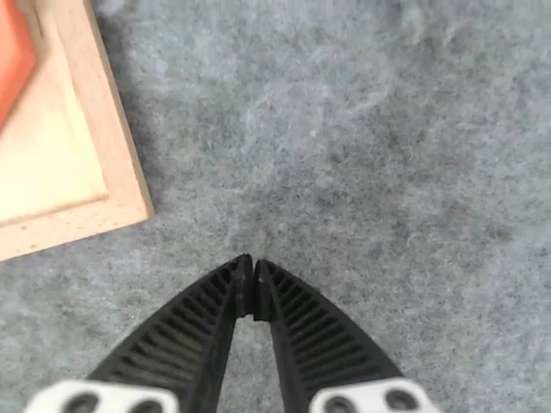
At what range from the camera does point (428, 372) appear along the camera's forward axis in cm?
15.2

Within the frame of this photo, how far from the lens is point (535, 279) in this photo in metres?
0.154

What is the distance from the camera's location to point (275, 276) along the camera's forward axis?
11.9 cm

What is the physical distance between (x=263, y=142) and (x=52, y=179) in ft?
0.232

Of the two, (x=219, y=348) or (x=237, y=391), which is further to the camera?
(x=237, y=391)

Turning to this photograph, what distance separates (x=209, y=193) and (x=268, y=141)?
0.090 ft

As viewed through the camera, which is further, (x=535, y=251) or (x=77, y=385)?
(x=535, y=251)

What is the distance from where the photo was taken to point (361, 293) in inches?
5.75

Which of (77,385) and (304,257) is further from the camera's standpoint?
(304,257)

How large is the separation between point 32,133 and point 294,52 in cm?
9.1

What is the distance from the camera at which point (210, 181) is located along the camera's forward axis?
0.448 ft

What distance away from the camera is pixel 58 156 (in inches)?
5.08

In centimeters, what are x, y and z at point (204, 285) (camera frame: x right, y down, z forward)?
(-1.9, 2.4, 11.2)

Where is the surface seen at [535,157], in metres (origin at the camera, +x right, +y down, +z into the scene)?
(0.101, -0.017, 0.150)

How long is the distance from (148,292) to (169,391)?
2.59 inches

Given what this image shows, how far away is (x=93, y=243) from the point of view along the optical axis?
134mm

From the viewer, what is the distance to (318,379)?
0.264ft

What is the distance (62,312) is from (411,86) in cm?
14.6

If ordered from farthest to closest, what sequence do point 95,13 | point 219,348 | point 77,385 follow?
point 95,13, point 219,348, point 77,385

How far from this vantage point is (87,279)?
0.134 meters

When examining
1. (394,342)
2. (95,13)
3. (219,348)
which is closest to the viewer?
(219,348)

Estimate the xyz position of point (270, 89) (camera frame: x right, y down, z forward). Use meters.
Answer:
(0.000, -0.040, 0.136)

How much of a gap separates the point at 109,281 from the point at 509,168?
0.499ft
